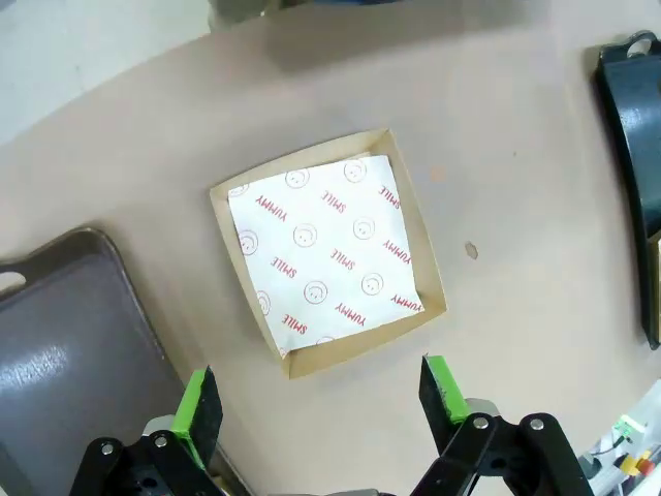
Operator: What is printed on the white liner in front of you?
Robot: It has red words reading "YUMMY" and "SMILE" with rows of round smiley faces.
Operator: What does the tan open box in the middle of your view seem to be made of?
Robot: Cardboard or paperboard
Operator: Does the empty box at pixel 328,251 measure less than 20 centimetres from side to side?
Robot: yes
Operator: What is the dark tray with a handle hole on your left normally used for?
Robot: Carrying or serving food
